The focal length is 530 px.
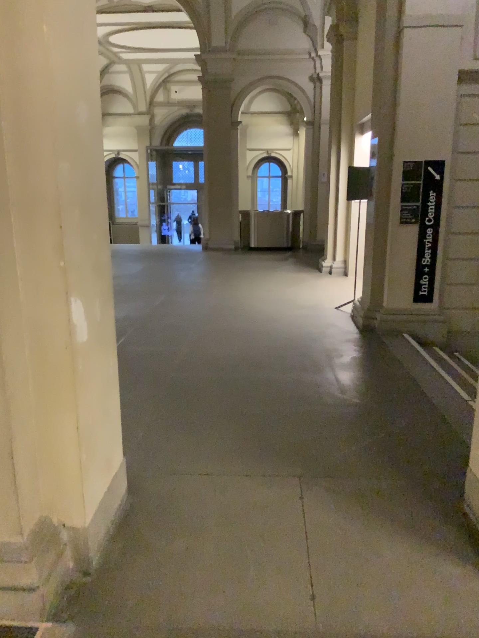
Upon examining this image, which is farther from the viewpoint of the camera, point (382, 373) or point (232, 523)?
point (382, 373)

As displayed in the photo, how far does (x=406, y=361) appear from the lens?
16.1ft

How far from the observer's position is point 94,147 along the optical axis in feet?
7.52

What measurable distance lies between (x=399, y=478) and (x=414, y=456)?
284 mm

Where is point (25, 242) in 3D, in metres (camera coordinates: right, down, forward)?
(-0.76, -0.25, 1.90)

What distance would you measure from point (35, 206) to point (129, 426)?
2.05 metres

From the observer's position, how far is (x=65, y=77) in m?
1.93

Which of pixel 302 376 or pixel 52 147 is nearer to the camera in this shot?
pixel 52 147

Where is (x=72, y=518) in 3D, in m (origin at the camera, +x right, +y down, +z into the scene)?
(-0.68, 0.84, 2.17)

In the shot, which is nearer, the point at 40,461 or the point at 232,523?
the point at 40,461

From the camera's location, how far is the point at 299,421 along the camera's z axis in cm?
365

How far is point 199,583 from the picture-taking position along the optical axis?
215 cm

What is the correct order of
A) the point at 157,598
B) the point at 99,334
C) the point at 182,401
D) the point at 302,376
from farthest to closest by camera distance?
the point at 302,376, the point at 182,401, the point at 99,334, the point at 157,598

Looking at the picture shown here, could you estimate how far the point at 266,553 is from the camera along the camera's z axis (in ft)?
7.65

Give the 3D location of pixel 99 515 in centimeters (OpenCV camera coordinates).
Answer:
(-59, 86, 225)

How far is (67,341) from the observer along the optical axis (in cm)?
201

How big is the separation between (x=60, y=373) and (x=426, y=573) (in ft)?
5.56

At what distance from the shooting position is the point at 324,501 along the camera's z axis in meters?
2.73

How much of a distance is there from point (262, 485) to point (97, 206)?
1.67m

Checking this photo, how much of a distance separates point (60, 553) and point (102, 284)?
1.10 metres

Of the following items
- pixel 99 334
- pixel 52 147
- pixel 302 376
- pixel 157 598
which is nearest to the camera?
pixel 52 147

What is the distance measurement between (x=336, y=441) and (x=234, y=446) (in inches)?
25.4

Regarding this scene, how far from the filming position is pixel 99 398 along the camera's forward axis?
2311mm
